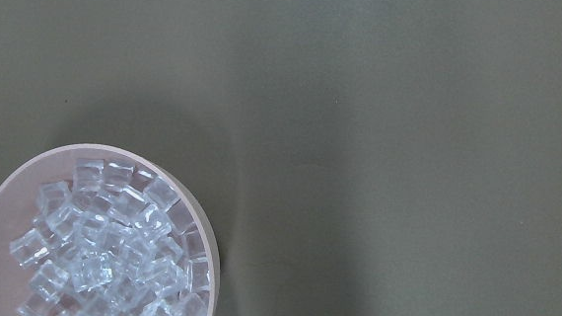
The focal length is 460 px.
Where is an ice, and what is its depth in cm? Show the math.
Location: (28, 249)
Edge pixels: (15, 258), (43, 240)
Apparent span = √((43 - 15)² + (258 - 240)²) = 33 px
Actual span ≈ 2.7 cm
Distance = focal length × actual span / apparent span = 460 × 2.7 / 33 = 37.6 cm
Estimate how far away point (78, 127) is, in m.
0.447
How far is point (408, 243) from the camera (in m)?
0.377
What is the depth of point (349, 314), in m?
0.385
